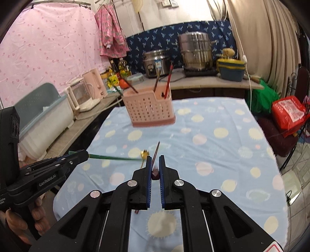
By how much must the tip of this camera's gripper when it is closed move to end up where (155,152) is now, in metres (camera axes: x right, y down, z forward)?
(-0.003, 0.031, 0.242)

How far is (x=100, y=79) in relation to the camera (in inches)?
28.27

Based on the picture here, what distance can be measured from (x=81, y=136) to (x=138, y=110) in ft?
1.844

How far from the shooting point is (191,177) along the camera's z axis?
0.891ft

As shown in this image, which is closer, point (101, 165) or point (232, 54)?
point (101, 165)

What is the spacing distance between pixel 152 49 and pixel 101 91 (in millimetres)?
757

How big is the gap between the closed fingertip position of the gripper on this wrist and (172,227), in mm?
173

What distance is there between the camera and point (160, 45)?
1045mm

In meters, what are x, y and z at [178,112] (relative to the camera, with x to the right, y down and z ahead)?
(0.099, -0.080, 0.525)

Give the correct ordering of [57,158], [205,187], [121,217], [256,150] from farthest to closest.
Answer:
[256,150] → [205,187] → [57,158] → [121,217]

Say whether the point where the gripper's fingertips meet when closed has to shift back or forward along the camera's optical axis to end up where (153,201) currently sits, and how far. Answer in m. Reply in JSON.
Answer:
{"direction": "forward", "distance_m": 0.114}

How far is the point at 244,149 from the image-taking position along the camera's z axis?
0.915 ft

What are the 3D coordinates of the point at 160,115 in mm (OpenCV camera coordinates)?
(19, -58, 456)

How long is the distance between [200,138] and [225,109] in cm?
22.1

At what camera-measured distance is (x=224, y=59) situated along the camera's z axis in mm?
724

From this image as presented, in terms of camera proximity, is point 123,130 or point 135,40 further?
point 135,40

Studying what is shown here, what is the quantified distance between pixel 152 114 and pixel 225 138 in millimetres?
278

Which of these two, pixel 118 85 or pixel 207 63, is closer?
pixel 207 63

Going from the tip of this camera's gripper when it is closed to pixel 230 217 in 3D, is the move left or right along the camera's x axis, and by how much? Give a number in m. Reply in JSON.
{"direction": "right", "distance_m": 0.042}

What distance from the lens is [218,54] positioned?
89.2 centimetres

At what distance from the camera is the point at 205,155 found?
0.312m

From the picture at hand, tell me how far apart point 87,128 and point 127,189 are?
2.687 ft

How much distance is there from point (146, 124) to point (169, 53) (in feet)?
3.339

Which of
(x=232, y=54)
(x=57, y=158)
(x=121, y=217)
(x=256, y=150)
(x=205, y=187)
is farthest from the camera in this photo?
(x=232, y=54)

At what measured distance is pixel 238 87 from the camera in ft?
2.010

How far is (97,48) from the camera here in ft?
3.162

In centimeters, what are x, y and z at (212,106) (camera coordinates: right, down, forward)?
(26.2, -11.3, 50.8)
